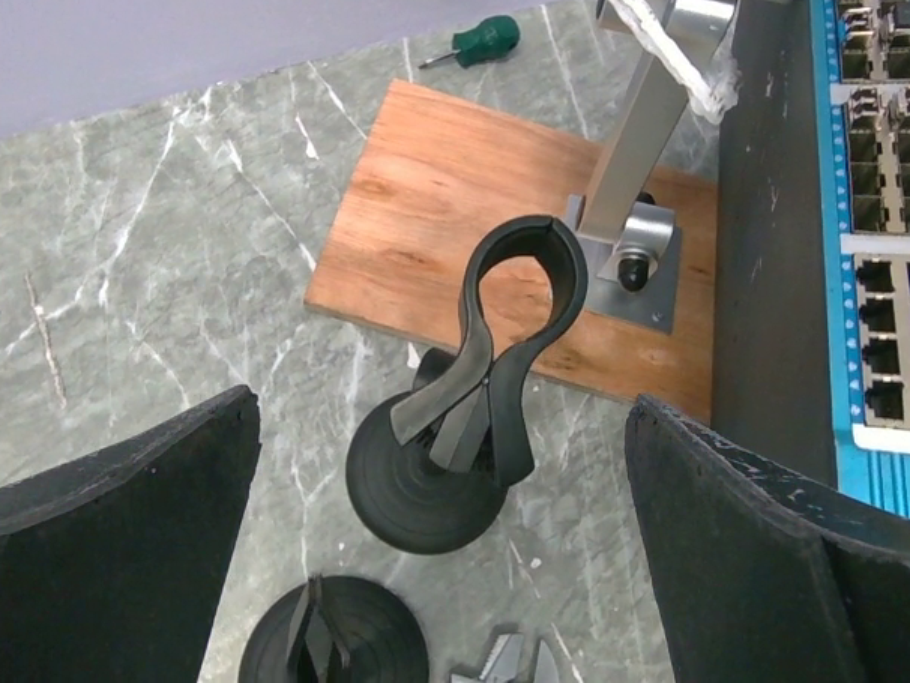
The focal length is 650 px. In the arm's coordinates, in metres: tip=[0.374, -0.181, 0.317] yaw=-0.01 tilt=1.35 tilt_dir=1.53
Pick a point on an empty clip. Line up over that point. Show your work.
Empty clip: pixel (523, 284)
Going straight down, the gripper lands at: (376, 558)
Gap right in the image ~ 0.095 m
Gap up in the image ~ 0.200 m
Image right, in the arm's axes = (cos(yaw), sin(yaw)) = (cos(-0.01), sin(-0.01)) = (1.000, -0.010)
Image up, in the arm's axes = (-sin(yaw), cos(yaw)) = (0.010, 1.000)
Move = gap right * image right + gap up * image up = 0.095 * (1.000, -0.010) + 0.200 * (0.010, 1.000) = (0.097, 0.199) m
New position = tip + move = (0.374, -0.181) + (0.097, 0.199) = (0.471, 0.018) m
Distance to move = sqrt(0.097**2 + 0.199**2) = 0.221 m
Lined up before moving (within 0.02 m)? 0.221 >= 0.02, so no
